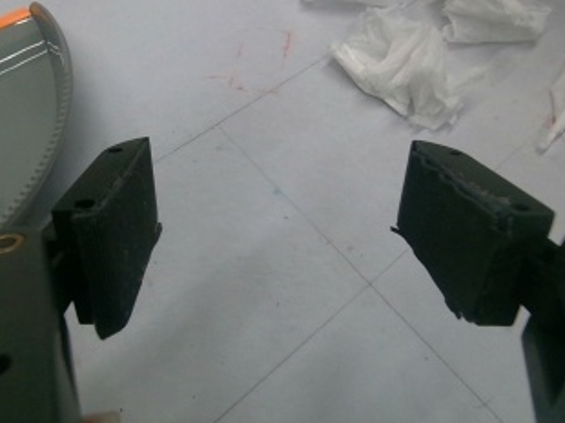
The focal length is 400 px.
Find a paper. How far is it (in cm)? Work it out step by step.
Pixel: (489, 17)
Edge pixels: (447, 14), (547, 14)
Size in the image = 547 - 447 = 100 px
Physical size: about 4.6 cm
Distance from the camera = focal length * physical size / size in the image = 400 * 4.6 / 100 = 18.4 cm
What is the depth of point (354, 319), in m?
0.135
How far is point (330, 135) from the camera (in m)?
0.171
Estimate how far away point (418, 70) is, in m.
0.165
